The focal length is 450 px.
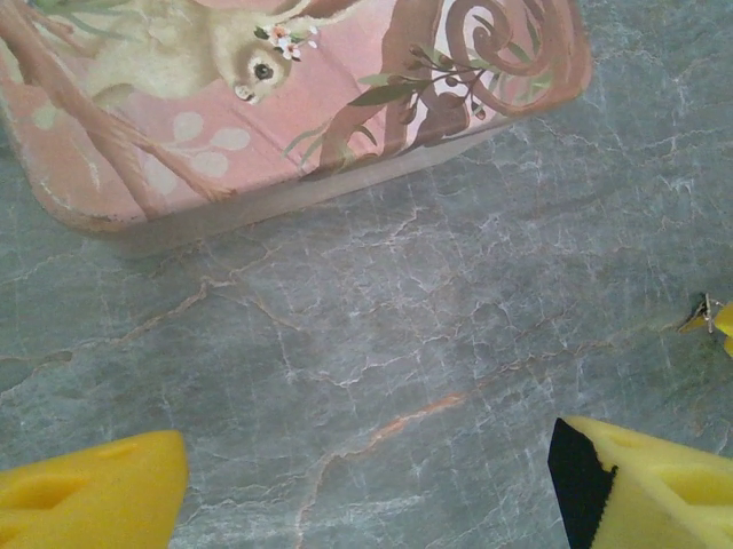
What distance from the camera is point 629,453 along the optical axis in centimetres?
7.4

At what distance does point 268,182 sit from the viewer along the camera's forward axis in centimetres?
11.3

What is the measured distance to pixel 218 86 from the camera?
109 mm

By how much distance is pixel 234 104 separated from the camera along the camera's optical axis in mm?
111

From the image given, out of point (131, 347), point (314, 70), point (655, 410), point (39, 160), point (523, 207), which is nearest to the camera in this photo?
point (39, 160)

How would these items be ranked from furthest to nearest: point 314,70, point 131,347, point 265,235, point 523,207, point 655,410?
point 655,410
point 523,207
point 265,235
point 131,347
point 314,70

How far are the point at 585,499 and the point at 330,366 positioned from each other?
13.5 centimetres

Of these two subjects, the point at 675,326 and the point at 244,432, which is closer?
the point at 244,432

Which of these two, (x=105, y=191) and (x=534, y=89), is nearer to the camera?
(x=105, y=191)

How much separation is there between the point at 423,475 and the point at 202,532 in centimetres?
10.1

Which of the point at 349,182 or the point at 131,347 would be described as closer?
the point at 131,347

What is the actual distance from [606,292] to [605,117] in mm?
111

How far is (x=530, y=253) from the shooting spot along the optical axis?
0.252 meters

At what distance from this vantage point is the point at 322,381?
0.202 metres

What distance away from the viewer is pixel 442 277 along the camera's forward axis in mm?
229

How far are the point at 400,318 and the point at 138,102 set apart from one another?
0.487 ft

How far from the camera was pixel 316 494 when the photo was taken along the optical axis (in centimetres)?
19.7

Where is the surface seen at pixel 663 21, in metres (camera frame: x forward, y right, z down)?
(0.311, 0.211, -0.178)

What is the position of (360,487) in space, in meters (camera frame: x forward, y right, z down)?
(0.205, 0.000, 0.097)

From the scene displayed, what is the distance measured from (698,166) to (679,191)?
29 mm

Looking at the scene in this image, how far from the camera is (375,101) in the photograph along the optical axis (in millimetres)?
126

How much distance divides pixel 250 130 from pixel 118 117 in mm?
29

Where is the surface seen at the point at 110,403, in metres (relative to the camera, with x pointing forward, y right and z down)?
(0.170, -0.095, 0.049)
